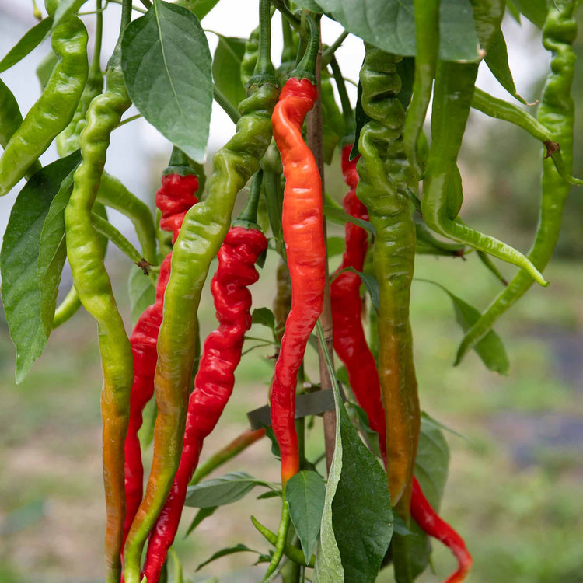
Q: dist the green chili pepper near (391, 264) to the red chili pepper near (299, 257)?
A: I'd say 54 millimetres.
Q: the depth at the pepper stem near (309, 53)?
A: The camera is 467 millimetres from the pepper stem near (309, 53).
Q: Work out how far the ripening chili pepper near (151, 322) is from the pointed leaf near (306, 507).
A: Best guess: 120 millimetres.
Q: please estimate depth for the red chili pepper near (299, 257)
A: Depth: 448 millimetres.
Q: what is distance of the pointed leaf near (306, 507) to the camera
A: Roughly 479 millimetres from the viewpoint.
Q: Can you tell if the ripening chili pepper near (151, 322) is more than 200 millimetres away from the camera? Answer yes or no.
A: Yes.
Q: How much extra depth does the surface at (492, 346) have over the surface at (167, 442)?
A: About 139 millimetres further away.
